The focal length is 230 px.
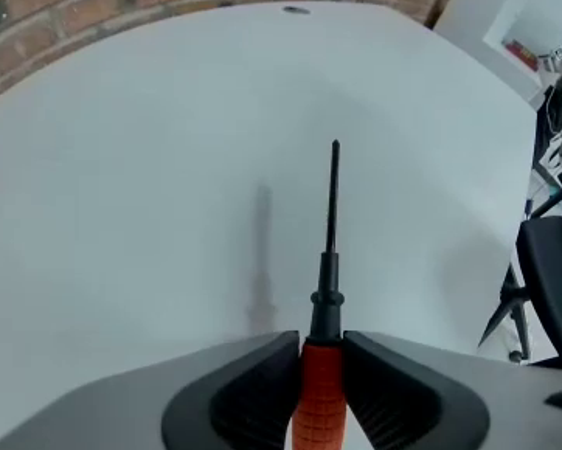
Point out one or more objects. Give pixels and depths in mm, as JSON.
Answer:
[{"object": "screwdriver", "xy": [319, 399], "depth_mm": 85}, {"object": "white table", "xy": [137, 224], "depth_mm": 162}]

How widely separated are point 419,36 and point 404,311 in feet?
2.38

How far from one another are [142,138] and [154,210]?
80 mm

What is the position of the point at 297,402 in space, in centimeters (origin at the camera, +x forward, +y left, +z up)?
(8.8, -0.5, -7.7)

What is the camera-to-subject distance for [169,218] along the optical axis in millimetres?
166

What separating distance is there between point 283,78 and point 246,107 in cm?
7.7

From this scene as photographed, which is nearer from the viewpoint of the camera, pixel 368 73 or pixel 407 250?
pixel 407 250

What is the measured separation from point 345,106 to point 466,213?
181mm

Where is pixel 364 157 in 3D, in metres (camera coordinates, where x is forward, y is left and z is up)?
(0.213, -0.079, 0.066)

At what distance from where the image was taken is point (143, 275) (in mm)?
147

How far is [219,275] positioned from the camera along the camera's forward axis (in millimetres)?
152

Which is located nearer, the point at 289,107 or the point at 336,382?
the point at 336,382

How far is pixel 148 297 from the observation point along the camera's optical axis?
14.1 cm

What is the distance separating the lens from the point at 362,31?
39.3cm

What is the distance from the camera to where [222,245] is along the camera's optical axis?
161 millimetres

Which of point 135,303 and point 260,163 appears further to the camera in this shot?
point 260,163

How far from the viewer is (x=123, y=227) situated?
160 mm

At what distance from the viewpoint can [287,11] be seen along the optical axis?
0.39 meters
